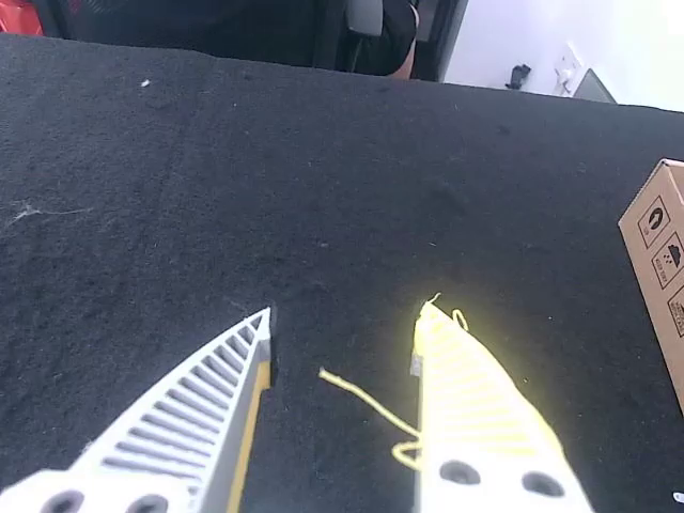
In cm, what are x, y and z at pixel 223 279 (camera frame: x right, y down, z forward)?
(-5.6, 1.5, 26.6)

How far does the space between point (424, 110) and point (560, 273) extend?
0.18 meters

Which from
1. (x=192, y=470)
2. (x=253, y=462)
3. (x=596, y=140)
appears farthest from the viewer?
(x=596, y=140)

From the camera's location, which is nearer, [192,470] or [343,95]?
[192,470]

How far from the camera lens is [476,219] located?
320 millimetres

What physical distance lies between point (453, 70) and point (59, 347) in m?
1.89

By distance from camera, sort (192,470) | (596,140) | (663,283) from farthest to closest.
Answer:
(596,140) → (663,283) → (192,470)

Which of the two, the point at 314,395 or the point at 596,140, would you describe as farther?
the point at 596,140

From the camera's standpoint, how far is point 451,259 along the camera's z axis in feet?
0.96

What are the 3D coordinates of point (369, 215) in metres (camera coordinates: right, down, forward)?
(0.027, -0.023, 0.313)

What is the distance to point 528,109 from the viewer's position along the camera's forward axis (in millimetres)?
424

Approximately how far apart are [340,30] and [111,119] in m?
0.49

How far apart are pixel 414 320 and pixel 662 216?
0.537 feet

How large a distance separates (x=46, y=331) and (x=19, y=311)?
2.0 centimetres

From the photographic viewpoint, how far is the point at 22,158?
0.32m

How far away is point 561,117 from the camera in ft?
1.38

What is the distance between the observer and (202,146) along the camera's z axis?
34.6 cm

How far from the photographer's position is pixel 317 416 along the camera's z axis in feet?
0.72

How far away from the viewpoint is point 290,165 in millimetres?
341

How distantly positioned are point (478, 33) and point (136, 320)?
5.987 feet

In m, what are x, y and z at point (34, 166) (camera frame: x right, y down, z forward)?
(-0.189, -0.055, 0.316)

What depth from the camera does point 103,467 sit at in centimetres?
7.8

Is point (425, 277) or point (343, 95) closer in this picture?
point (425, 277)
